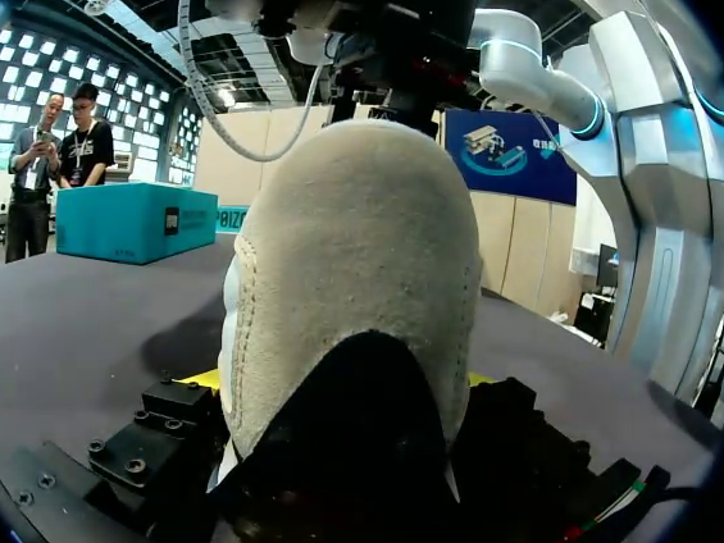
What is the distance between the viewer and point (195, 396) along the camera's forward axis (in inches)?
2.36

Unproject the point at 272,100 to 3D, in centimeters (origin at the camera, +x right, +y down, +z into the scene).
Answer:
(-239.3, -472.3, 609.3)

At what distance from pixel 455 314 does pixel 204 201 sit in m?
0.687

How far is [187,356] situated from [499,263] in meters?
2.554

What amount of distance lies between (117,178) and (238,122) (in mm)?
1570

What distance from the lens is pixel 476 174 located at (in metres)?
1.752

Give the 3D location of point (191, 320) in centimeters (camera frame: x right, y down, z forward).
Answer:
(-15.3, 4.6, 20.8)

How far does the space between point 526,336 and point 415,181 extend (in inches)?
11.48

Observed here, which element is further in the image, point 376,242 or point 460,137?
point 460,137

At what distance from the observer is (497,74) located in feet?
1.074

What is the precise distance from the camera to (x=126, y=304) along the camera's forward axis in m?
0.199

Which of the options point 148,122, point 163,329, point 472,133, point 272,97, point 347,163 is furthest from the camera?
point 272,97

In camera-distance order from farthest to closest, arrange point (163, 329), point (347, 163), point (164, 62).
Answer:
point (164, 62) > point (163, 329) > point (347, 163)

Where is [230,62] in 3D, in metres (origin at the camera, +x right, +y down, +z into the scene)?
(-3.199, -5.275, 4.670)

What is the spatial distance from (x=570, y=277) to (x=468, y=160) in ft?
5.828

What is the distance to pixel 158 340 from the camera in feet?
0.527

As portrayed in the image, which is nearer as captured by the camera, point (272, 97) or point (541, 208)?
point (541, 208)

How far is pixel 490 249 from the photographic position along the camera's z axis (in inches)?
89.61

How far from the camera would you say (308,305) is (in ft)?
0.180

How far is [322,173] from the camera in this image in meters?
0.054

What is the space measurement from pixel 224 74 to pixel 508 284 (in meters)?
7.906

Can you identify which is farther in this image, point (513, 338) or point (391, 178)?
point (513, 338)

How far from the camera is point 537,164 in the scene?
4.982 feet
